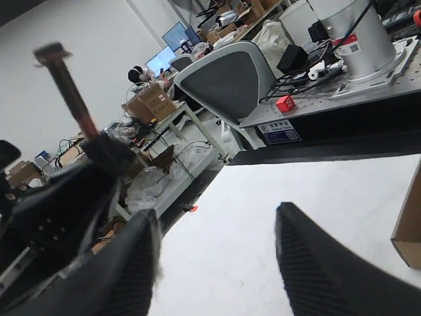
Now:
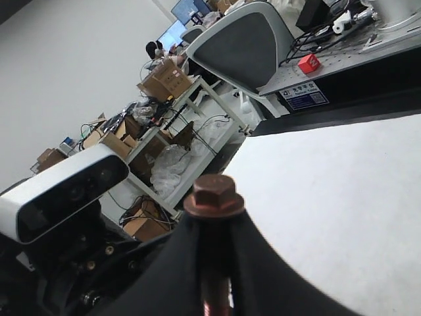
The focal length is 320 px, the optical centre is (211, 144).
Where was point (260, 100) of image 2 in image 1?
[240, 131]
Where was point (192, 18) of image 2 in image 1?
[182, 46]
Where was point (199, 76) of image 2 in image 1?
[184, 102]
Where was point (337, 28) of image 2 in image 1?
[312, 75]
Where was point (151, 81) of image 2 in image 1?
[136, 103]
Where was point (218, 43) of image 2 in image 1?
[205, 74]
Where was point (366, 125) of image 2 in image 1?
[331, 164]
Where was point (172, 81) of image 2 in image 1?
[157, 105]
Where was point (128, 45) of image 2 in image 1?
[117, 65]
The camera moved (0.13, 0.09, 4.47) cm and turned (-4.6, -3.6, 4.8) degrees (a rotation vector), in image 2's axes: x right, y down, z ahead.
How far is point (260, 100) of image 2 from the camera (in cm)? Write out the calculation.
In image 1: (240, 131)
Lens distortion: small
Corrected for the turn = (240, 131) rotated by (4.6, 3.6, -4.8) degrees = (258, 102)
Shift in x = 258 − 260 = -2 px, too small to triangulate
Estimated depth ≈ 142.0 cm
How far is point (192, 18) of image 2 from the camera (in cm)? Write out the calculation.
In image 1: (182, 46)
Lens distortion: small
Corrected for the turn = (182, 46) rotated by (4.6, 3.6, -4.8) degrees = (192, 20)
Shift in y = 20 − 18 = 2 px, too small to triangulate
Estimated depth ≈ 370.2 cm
